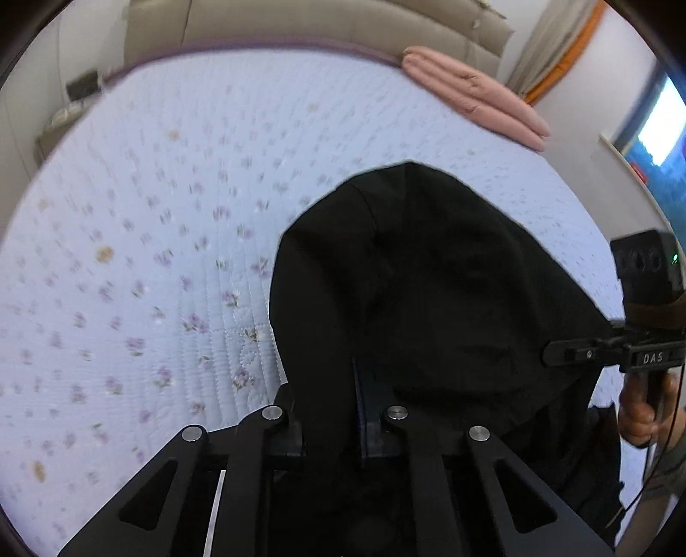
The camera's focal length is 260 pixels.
Camera distance of the large black garment at 428,279?
=> 16.6 centimetres
Guess how far pixel 518,291 is from the lens.
=> 16.3 centimetres
Estimate the real-world distance between the folded pink blanket at 476,94 and the large black garment at 428,279.
=> 94.6 centimetres
Give the depth of the folded pink blanket at 476,94 relative to the camera.
=> 65.7 centimetres
How far does pixel 224,187 lie from the point of view of this shot?
=> 25.3 centimetres
From where this photo was taken, how far away is pixel 444,453?
=> 6.2 centimetres
Please report the distance between the lens and pixel 444,104.
=> 72.0 centimetres
